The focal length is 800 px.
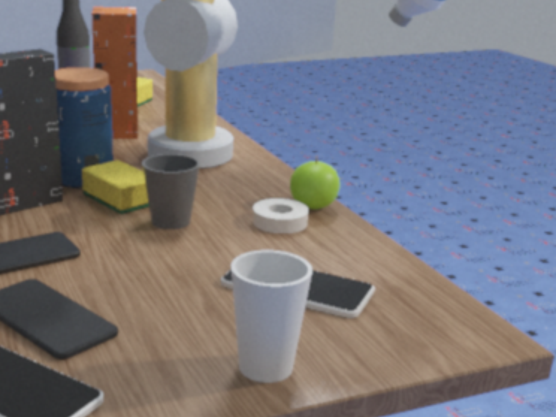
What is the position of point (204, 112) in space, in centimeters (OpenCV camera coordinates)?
(-11.0, -14.2, 119.7)

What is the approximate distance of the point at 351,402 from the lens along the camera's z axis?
681mm

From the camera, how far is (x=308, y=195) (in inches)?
41.06

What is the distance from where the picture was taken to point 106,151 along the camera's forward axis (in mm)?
1098

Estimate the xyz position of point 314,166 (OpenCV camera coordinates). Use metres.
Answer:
(0.047, -0.054, 1.051)

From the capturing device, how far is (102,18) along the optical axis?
1.243 metres

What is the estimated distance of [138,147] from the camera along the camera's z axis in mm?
1284

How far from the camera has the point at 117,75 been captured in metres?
1.279

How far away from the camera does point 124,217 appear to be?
1.013m

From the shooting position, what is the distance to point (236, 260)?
68.4 cm

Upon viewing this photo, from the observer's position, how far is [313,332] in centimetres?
77.5

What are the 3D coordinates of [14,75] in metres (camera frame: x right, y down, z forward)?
(-0.317, -0.161, 0.952)
